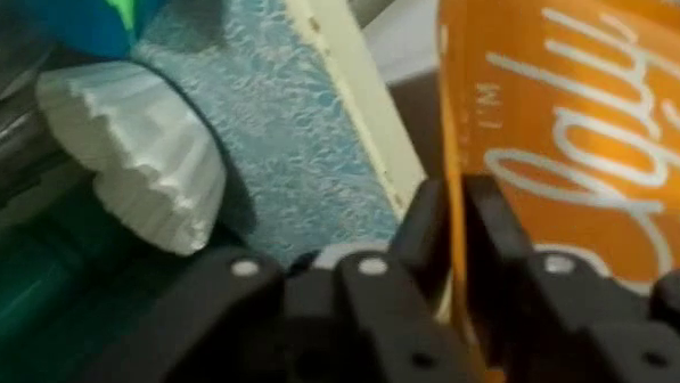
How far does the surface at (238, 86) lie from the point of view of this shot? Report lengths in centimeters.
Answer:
approx. 39.4 cm
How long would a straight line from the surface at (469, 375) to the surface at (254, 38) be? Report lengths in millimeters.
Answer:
approx. 283 mm
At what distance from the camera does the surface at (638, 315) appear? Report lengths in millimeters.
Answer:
approx. 124 mm
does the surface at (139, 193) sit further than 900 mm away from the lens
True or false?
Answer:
false
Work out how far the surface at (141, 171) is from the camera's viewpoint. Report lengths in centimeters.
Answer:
approx. 40.0 cm
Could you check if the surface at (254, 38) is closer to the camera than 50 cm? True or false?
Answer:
true
